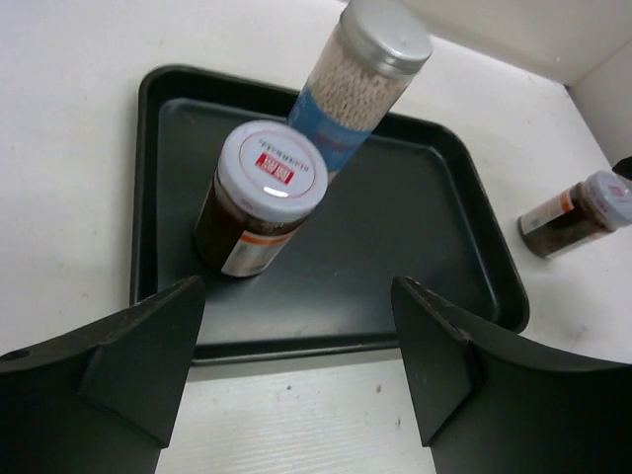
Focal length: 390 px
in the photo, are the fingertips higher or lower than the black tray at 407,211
lower
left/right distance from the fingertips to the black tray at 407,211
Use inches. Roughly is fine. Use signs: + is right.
4
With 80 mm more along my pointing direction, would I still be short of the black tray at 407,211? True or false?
true
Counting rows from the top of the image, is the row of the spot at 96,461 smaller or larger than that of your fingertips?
larger
